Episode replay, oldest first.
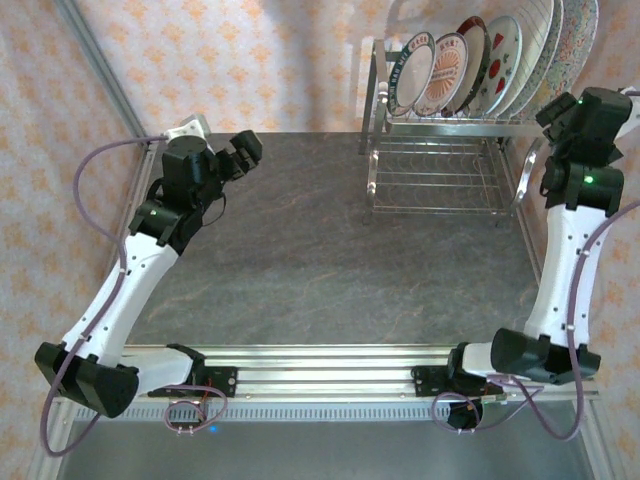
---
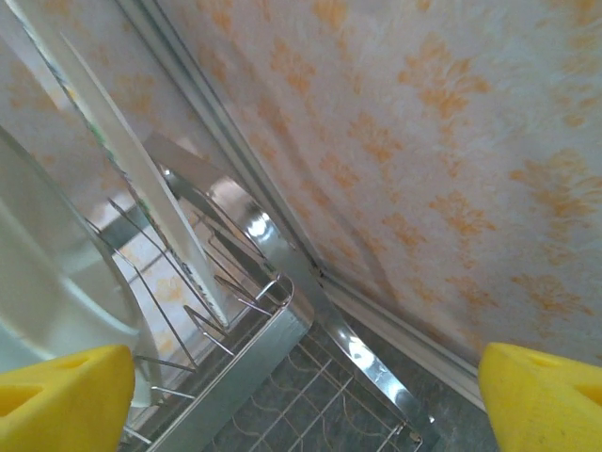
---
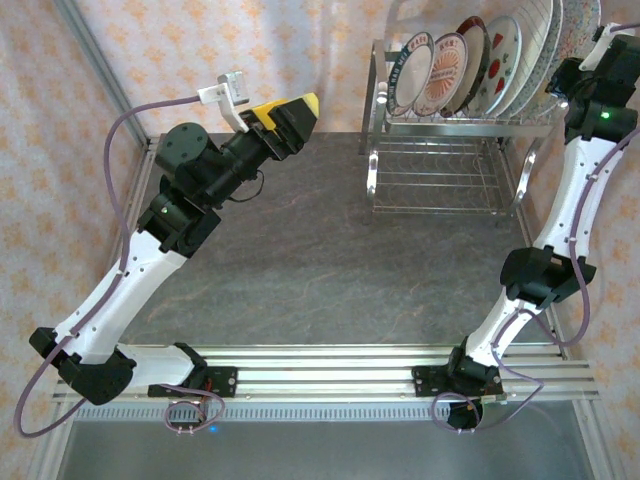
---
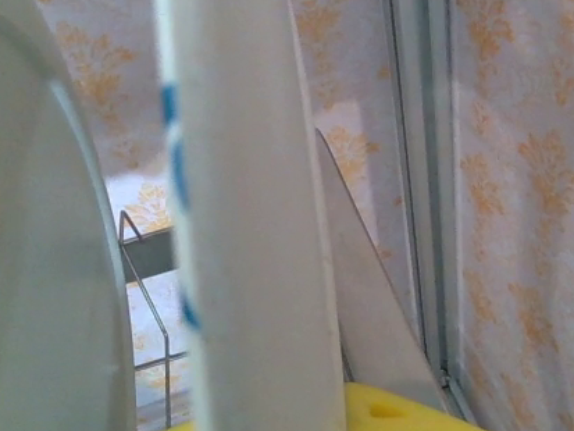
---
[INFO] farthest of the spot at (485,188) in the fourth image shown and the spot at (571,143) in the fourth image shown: The spot at (485,188) in the fourth image shown
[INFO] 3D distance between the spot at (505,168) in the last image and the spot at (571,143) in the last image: 7.8 cm
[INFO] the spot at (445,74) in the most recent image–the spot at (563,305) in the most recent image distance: 16.1 cm
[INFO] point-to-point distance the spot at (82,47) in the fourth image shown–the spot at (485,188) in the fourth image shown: 27.1 cm
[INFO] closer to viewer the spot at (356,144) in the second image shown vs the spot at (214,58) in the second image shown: The spot at (356,144) in the second image shown
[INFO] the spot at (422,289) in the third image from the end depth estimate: 47.2 cm
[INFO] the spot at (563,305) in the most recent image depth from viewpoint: 30.9 cm
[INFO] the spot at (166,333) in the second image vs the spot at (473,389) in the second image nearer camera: The spot at (473,389) in the second image
